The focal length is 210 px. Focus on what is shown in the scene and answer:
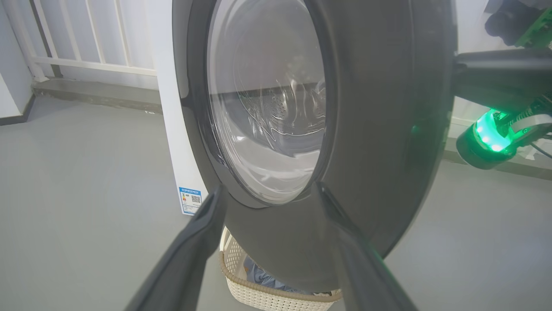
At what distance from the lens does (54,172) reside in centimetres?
76.7

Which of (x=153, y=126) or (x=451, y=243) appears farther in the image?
(x=153, y=126)

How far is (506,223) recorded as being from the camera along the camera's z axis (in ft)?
2.69

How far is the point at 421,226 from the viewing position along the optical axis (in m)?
0.75

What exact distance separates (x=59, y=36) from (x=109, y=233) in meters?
1.51

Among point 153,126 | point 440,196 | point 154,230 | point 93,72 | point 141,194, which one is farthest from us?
point 93,72

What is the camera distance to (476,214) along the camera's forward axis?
85.2cm

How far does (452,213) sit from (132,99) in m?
1.75

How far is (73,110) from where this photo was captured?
4.054 feet

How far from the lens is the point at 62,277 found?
47.3 centimetres

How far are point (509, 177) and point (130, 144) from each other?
2037mm

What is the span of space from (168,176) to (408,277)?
865mm

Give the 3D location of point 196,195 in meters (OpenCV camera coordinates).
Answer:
(-0.226, 0.124, 0.608)

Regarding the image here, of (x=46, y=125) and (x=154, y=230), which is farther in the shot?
(x=46, y=125)

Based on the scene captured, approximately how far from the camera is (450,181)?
1.04 m

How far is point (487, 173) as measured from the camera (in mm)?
1157

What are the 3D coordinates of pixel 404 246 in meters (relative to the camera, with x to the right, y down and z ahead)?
(0.413, 0.302, 0.671)

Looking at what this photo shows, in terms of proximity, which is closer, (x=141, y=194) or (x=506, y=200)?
(x=141, y=194)

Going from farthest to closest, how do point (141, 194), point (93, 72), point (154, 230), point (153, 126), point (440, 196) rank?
point (93, 72), point (153, 126), point (440, 196), point (141, 194), point (154, 230)

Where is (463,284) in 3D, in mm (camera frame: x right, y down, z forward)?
(536, 376, 579)

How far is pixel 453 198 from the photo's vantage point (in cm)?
93.1

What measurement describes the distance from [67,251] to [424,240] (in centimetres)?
106.6

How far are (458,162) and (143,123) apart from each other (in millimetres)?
1831
